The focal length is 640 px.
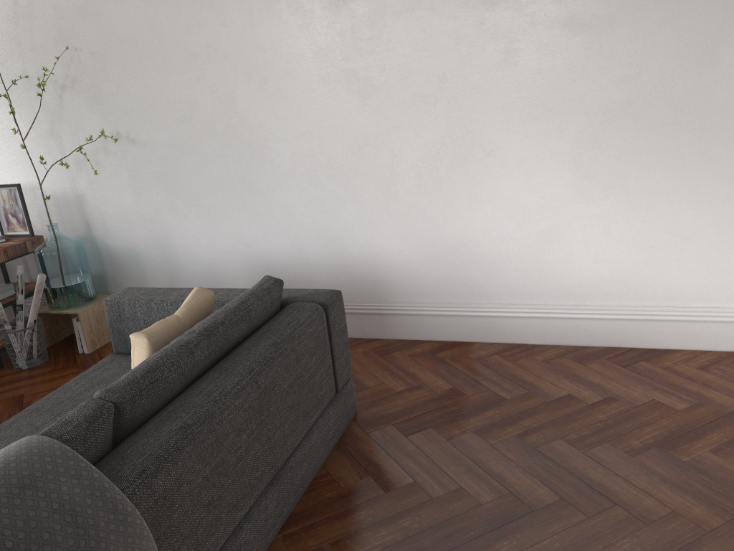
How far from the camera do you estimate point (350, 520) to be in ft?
7.81

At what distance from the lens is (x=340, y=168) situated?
3731 mm

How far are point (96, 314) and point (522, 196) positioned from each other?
2.90 metres

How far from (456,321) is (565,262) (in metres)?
0.72

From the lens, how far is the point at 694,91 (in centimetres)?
303

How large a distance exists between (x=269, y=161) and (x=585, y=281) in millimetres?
1969

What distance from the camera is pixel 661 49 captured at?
3.02 metres

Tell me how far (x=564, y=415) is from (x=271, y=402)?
1407 millimetres

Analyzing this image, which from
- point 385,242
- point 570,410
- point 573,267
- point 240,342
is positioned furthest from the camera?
point 385,242

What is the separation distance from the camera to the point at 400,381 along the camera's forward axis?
341cm

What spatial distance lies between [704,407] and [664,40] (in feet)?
5.62

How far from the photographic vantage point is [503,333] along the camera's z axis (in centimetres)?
374

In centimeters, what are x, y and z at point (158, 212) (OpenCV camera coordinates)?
(-140, -52, 425)

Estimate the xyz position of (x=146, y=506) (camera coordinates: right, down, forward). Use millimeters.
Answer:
(-578, 568, 1667)

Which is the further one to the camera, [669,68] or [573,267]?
[573,267]

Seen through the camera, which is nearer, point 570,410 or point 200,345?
point 200,345

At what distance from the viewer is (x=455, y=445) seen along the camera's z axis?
2778 millimetres

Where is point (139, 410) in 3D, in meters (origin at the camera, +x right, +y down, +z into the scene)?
(-0.68, 0.36, 1.90)

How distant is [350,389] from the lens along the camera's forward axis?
3066mm

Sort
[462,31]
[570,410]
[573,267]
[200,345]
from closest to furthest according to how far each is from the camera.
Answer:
[200,345] < [570,410] < [462,31] < [573,267]

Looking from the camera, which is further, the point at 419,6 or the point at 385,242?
the point at 385,242

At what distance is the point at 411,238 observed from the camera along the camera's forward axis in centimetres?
374

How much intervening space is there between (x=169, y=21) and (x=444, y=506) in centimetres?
313
